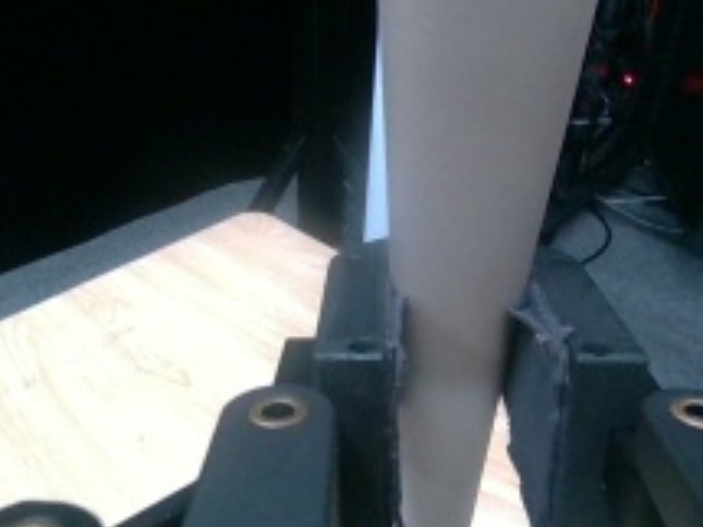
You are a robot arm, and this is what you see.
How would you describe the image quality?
Slightly blurry and low resolution, with a dark background.
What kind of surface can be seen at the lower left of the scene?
It is a light wood-grain surface with a rounded corner.
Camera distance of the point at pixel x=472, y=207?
77 millimetres.
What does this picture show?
A dark robotic gripper holds a smooth, pale, cylinder-like object between its two jaws, with a light wooden surface below and dark equipment and cables behind.
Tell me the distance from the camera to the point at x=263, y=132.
1830 millimetres.
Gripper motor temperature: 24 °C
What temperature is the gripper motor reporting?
The gripper motor is reporting 24 °C.
